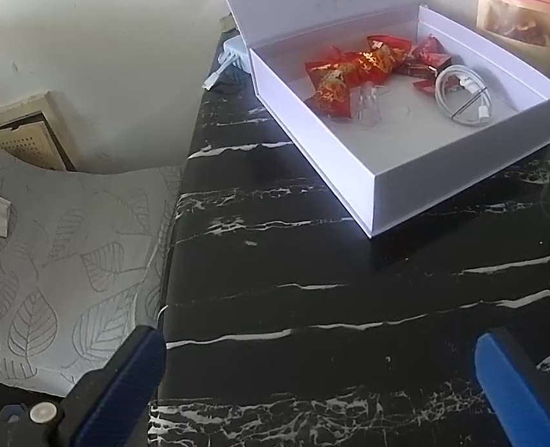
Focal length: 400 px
distant one of the point at (226, 301), the cushioned chair at (32, 249) ... The cushioned chair at (32, 249)
depth reading for the point at (246, 177) ... 34.0 centimetres
the point at (30, 21) z distance from camera ... 61.4 centimetres
range to the point at (466, 215) ... 27.9 centimetres
viewer distance to the point at (324, 222) ... 29.7 centimetres
